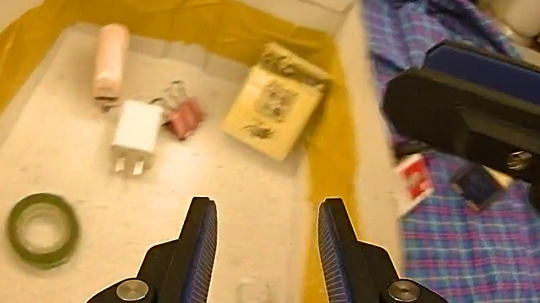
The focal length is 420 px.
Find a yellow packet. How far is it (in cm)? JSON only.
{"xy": [278, 103], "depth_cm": 30.8}
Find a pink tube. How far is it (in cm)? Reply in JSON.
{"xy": [110, 64], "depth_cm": 29.6}
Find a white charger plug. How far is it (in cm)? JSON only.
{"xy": [134, 134], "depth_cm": 28.1}
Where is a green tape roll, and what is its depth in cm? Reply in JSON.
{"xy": [44, 231], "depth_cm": 23.0}
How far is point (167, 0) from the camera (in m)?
0.319
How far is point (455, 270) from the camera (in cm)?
31.2
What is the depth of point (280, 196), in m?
0.311
